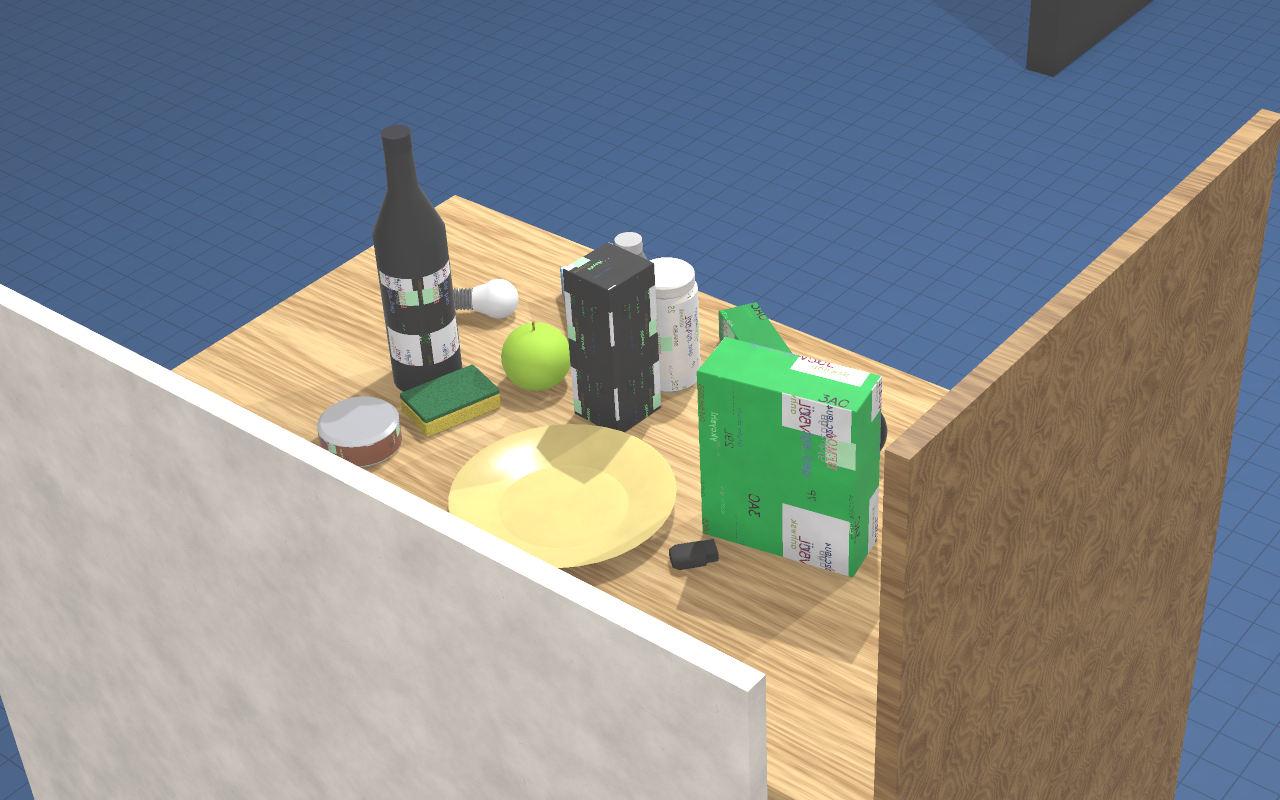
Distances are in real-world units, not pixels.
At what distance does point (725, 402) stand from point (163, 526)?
51.4 centimetres

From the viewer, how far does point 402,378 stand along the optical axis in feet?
7.09

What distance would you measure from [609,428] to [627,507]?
0.368 feet

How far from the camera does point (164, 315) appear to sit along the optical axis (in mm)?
3456

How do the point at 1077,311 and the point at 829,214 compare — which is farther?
the point at 829,214

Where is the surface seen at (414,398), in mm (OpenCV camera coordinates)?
(-238, -2, 2121)

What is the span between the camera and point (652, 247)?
356.0cm

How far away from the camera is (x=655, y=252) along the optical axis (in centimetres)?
354.6

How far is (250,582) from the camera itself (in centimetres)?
168.9

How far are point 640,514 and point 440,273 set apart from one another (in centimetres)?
34.2

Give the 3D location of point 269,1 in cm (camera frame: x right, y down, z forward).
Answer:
(-82.4, -88.6, 446.6)

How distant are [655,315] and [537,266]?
34.5 cm

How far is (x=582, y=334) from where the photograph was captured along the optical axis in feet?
6.72

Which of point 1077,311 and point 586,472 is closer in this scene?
point 1077,311

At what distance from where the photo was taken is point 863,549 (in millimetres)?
1905

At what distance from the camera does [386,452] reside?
206.8 centimetres

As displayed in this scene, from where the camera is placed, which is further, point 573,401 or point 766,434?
point 573,401
